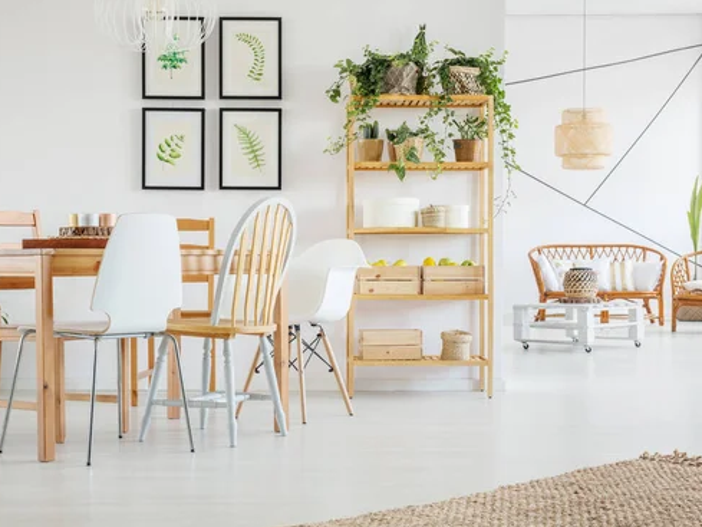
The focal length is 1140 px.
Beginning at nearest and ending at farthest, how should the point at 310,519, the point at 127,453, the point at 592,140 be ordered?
the point at 310,519, the point at 127,453, the point at 592,140

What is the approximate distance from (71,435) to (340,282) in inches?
50.2

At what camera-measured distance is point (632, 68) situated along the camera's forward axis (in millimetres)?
11964

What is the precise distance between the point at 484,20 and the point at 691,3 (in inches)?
247

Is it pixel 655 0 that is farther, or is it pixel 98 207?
pixel 655 0

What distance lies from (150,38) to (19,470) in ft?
8.15

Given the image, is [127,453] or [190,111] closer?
[127,453]

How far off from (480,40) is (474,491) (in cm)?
315

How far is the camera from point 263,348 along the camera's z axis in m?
4.33

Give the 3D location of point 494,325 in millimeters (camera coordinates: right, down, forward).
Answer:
(725, 312, 5785)

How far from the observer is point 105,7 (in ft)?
19.0

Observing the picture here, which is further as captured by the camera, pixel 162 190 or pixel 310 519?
pixel 162 190

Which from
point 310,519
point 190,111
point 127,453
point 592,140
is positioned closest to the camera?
point 310,519

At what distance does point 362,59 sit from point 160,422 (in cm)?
219

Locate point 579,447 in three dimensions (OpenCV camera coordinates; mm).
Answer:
(810, 652, 4071)

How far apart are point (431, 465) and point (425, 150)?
2445 millimetres

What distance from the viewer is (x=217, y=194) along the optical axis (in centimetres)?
580

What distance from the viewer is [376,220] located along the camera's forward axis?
5.62 metres

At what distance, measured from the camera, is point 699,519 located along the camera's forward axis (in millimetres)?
2927

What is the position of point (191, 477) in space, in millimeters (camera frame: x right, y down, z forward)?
(-491, 659, 3519)

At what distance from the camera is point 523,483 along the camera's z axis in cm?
338

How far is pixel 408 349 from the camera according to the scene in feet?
18.2

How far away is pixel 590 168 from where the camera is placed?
33.3 feet
